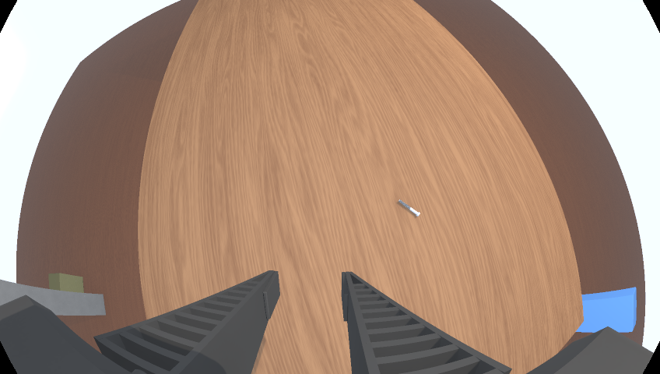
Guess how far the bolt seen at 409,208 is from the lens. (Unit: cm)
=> Approximately 22.1 cm.
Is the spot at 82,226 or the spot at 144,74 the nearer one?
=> I'd say the spot at 82,226.
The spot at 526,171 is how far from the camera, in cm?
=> That's 24.6 cm.
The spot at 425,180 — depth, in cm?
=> Roughly 23.6 cm from the viewpoint.
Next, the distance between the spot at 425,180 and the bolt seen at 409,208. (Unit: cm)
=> Estimated: 4.1 cm.
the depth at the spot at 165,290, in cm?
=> It's about 18.4 cm away.
